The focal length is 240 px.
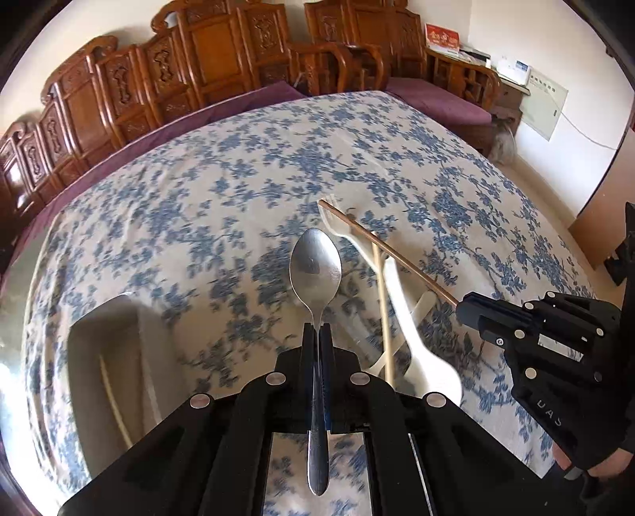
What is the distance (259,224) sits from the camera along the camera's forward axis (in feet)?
0.89

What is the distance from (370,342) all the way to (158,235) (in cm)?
28.9

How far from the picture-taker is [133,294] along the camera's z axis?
23.0 centimetres

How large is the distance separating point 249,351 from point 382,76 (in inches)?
31.36

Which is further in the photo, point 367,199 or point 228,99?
point 228,99

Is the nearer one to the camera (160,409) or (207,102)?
(160,409)

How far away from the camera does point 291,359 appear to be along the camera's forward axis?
94 mm

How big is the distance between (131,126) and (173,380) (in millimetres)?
1226

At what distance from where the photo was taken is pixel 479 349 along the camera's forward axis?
7.20 inches

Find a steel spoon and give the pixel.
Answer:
(316, 264)

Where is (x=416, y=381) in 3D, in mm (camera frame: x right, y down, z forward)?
(81, 91, 173)

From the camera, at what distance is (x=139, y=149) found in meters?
0.70

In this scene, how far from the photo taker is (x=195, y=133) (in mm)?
436

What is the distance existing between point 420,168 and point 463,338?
0.830 ft

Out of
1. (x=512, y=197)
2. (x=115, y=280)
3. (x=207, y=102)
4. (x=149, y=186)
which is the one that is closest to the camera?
(x=115, y=280)

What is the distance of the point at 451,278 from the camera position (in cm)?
22.4

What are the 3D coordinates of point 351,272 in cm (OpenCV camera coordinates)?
(3.3, 0.3, 23.3)

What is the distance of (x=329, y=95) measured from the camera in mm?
503
